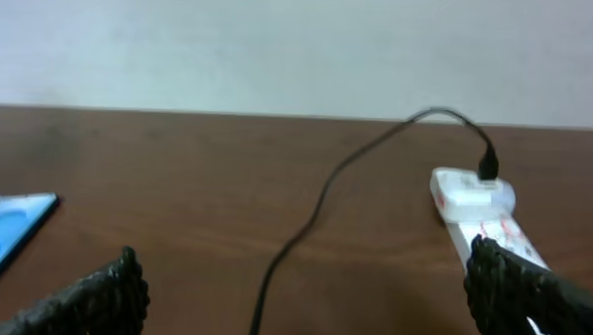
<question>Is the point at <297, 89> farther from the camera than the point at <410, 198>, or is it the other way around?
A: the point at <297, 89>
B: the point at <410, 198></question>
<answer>A</answer>
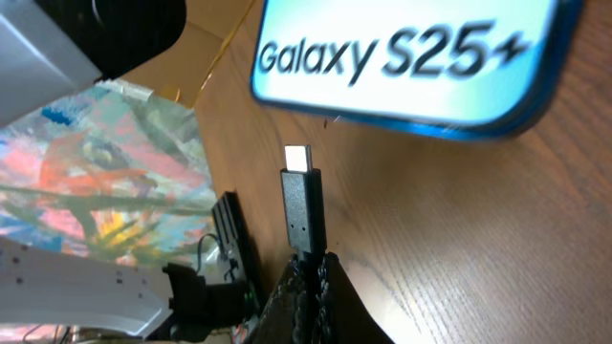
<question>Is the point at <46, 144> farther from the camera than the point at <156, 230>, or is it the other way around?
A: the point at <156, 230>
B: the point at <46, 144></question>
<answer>A</answer>
